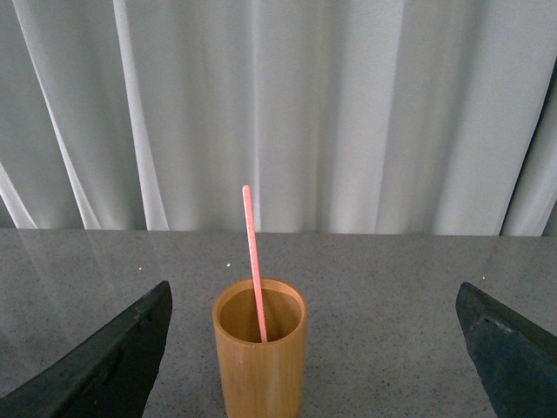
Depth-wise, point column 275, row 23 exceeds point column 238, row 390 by 166 millimeters.
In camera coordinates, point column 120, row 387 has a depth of 74 millimeters.
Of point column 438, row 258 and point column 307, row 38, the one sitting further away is point column 438, row 258.
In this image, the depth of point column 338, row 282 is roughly 534 millimeters.
